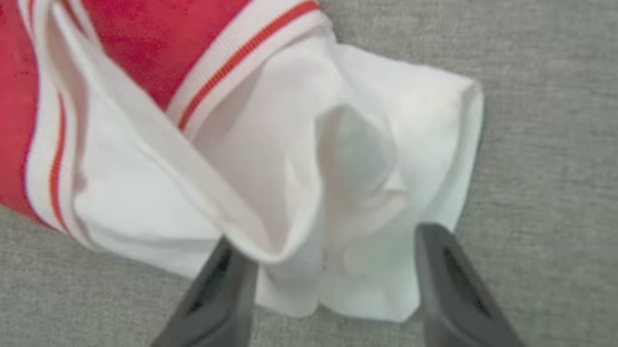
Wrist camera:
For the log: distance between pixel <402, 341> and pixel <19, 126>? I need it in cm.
11.4 cm

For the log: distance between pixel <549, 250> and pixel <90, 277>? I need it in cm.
12.4 cm

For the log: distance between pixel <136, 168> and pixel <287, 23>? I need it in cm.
5.4 cm

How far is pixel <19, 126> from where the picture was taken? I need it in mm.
146 mm

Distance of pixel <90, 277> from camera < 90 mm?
no

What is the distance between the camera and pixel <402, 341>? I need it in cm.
12.8 cm

